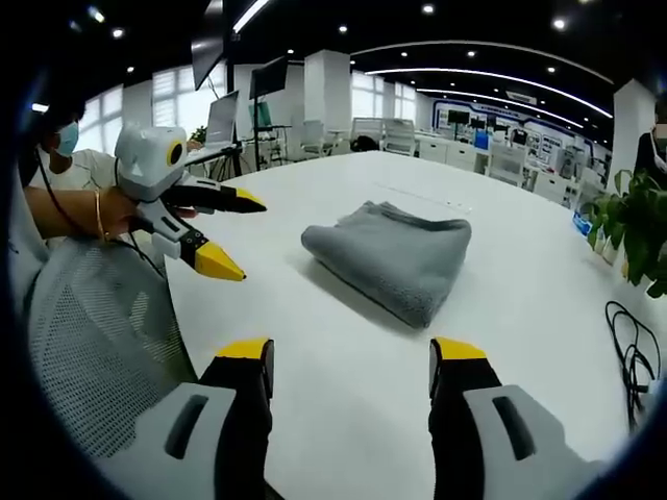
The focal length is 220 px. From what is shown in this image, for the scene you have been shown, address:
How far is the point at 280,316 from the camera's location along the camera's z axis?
0.23 metres

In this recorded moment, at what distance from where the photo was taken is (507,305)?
0.23 m

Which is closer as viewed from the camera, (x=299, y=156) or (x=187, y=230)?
(x=187, y=230)

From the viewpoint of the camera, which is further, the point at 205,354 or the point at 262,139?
the point at 262,139

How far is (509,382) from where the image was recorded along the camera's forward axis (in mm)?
137

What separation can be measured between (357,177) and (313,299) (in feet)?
1.76

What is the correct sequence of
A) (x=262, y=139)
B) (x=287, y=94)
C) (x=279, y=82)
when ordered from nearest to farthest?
(x=279, y=82)
(x=262, y=139)
(x=287, y=94)

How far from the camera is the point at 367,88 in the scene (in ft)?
16.75

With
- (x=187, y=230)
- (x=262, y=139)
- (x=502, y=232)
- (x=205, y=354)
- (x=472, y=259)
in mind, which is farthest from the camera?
(x=262, y=139)

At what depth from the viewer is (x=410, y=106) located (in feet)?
19.32

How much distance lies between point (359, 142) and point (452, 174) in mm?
2157

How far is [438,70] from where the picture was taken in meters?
3.75

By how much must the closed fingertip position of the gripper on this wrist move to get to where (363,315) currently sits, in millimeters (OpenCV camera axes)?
(8, 23, 102)

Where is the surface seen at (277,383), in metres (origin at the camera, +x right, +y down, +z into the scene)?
(-0.059, 0.123, 0.158)

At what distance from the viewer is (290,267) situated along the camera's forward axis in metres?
0.30

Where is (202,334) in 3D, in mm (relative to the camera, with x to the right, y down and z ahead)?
(-157, 102, 191)

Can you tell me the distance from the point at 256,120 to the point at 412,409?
7.123ft

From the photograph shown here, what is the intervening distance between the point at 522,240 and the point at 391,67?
240.60 inches

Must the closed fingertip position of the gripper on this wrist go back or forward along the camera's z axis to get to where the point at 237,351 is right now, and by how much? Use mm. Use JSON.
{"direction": "back", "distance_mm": 43}

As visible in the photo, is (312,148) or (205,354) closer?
(205,354)

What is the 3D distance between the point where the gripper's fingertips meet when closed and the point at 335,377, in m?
0.08

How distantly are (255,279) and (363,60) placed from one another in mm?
6141

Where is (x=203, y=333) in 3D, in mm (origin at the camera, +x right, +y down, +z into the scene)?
(-156, 101, 192)

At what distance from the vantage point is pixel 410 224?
318 mm

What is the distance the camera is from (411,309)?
205mm

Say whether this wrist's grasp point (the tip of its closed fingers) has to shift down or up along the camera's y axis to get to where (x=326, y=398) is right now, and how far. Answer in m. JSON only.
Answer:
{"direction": "down", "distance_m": 0.073}

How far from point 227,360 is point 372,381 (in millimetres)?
134
